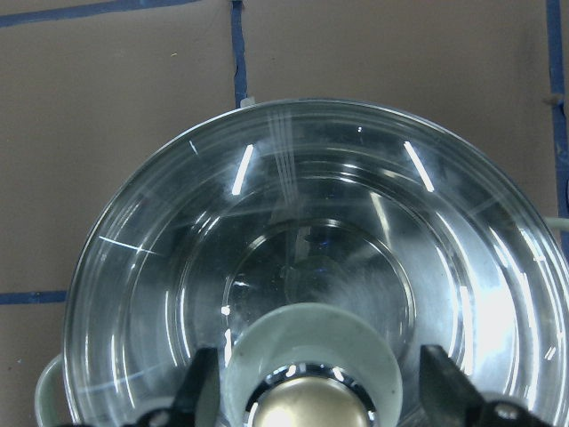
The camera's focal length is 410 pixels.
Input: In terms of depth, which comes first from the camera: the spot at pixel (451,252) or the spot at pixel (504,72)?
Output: The spot at pixel (451,252).
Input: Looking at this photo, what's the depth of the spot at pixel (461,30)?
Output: 12.4 inches.
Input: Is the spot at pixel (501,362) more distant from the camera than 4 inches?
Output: Yes.
